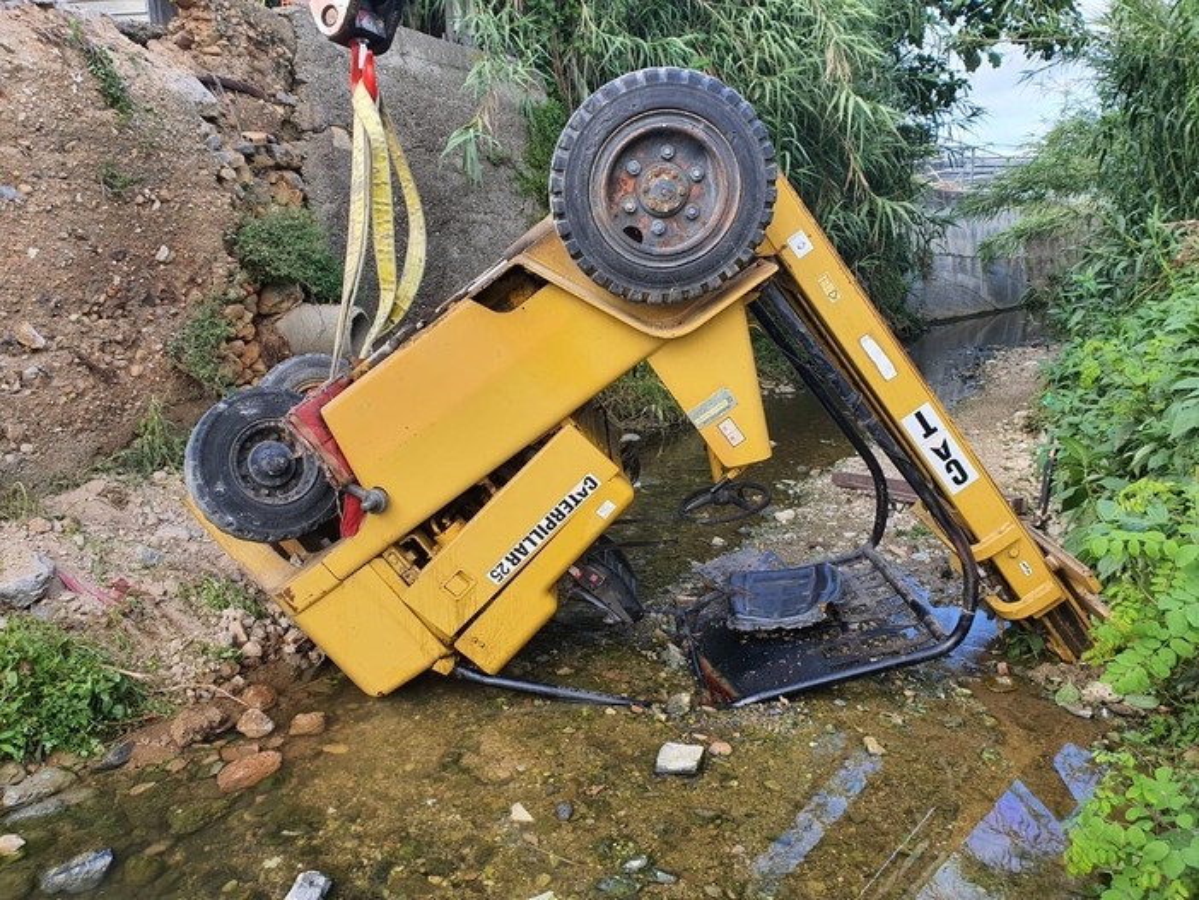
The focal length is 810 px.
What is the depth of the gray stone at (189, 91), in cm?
457.4
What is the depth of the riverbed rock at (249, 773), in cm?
252.5
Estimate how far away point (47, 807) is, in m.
2.432
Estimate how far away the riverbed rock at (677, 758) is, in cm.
245.5
